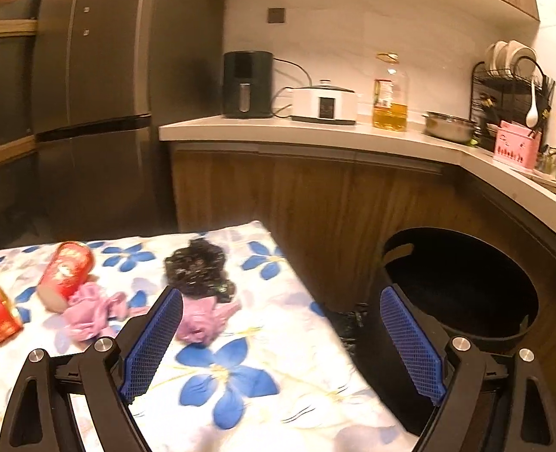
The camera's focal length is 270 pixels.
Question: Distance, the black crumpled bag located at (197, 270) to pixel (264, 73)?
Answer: Best guess: 38.6 inches.

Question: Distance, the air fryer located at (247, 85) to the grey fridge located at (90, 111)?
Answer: Best guess: 24.4 inches.

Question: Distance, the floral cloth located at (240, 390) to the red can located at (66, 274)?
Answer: Best guess: 9.7 inches.

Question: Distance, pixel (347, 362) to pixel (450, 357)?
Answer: Best guess: 8.5 inches.

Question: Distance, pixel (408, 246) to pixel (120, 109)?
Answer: Best guess: 33.3 inches.

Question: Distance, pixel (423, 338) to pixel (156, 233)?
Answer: Best guess: 36.7 inches.

